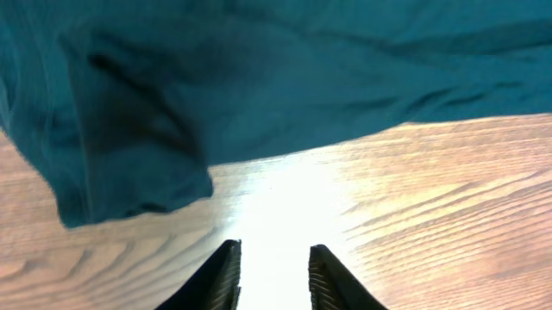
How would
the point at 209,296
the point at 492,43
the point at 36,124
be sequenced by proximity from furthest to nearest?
the point at 492,43, the point at 36,124, the point at 209,296

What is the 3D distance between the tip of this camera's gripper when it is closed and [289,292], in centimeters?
17.8

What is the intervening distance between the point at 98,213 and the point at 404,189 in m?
0.238

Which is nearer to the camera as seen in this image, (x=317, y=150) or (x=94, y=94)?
(x=94, y=94)

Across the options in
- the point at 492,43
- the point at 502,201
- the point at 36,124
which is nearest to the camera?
the point at 36,124

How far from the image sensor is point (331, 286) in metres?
0.066

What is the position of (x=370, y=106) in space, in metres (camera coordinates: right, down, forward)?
(0.070, -0.037, 0.210)

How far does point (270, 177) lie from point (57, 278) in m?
0.177

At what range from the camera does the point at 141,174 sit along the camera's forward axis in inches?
7.51

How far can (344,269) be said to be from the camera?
0.073 meters

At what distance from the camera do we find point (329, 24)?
18.9 centimetres

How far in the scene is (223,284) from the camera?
74 mm

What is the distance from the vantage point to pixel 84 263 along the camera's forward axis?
0.209m

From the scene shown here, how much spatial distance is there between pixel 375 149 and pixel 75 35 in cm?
21.7

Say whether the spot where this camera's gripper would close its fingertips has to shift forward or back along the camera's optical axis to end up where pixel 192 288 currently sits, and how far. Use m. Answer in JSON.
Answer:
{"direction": "back", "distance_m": 0.034}

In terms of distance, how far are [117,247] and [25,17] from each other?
0.520 ft

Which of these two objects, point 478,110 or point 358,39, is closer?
point 358,39

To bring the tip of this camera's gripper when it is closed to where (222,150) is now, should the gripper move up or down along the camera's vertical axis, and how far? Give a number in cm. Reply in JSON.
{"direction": "up", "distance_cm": 3.8}

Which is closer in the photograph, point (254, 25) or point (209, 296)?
point (209, 296)

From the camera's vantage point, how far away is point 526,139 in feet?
0.803

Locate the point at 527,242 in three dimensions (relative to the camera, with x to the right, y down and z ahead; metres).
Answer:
(0.254, 0.088, 0.282)

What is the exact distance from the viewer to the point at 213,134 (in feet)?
0.645

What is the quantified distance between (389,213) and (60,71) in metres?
0.261

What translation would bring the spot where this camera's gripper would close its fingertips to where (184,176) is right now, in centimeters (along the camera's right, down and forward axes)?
(-6.5, -1.9, 10.3)

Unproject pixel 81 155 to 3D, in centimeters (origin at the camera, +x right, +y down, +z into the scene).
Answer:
(-12.9, 0.0, 18.3)

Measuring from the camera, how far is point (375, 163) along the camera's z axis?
226 mm

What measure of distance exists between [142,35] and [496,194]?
31.8 centimetres
